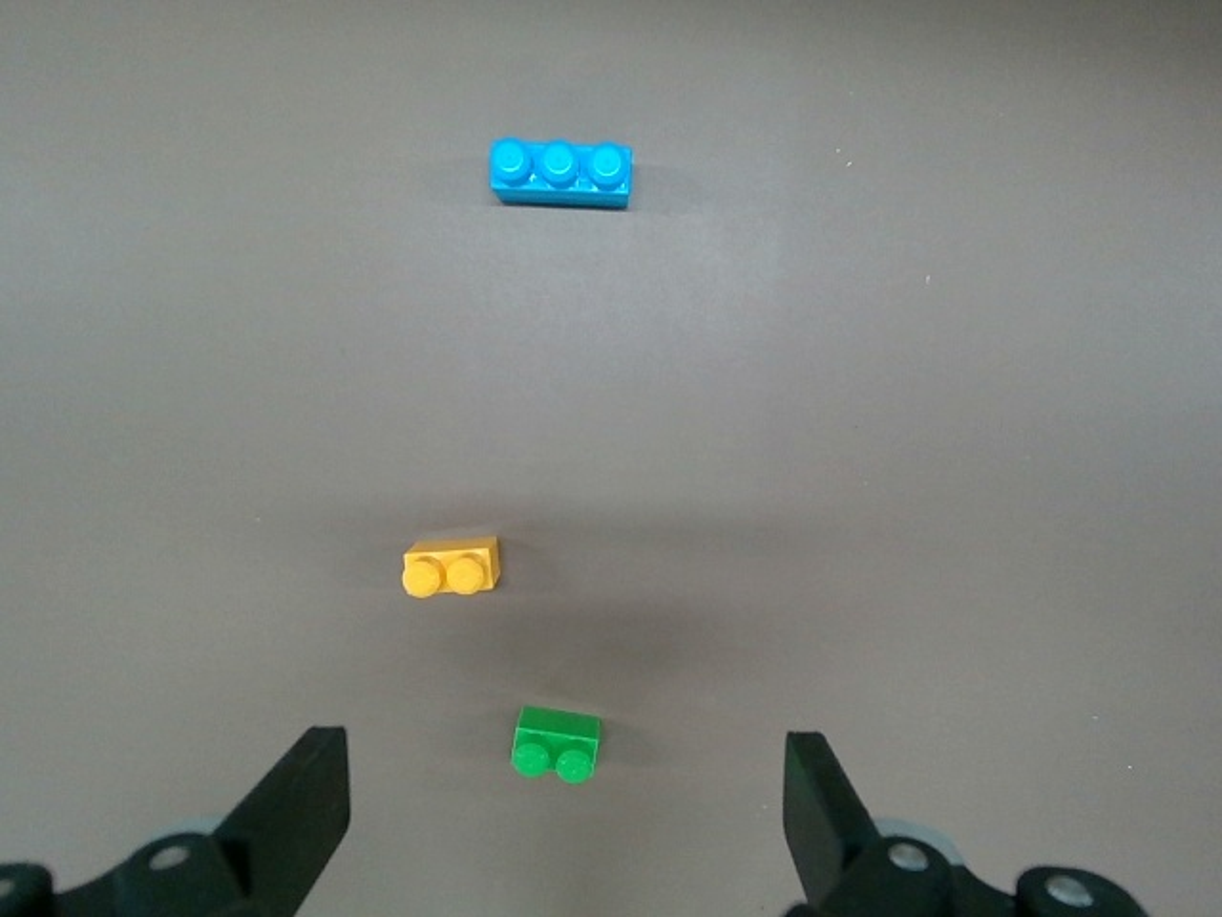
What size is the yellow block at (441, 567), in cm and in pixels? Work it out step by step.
Real size: about 6.5 cm
Opposite edges: (406, 570), (500, 564)
Apparent size = sqrt((500 - 406)^2 + (570 - 564)^2) = 94 px
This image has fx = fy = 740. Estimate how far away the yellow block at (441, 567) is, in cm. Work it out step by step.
Distance from the camera = focal length * real size / apparent size = 740 * 6.5 / 94 = 51.2 cm
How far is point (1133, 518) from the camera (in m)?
0.573
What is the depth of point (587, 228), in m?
0.536
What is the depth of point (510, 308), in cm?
54.3
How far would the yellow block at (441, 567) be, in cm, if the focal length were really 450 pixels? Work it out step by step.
Distance from the camera = focal length * real size / apparent size = 450 * 6.5 / 94 = 31.1 cm
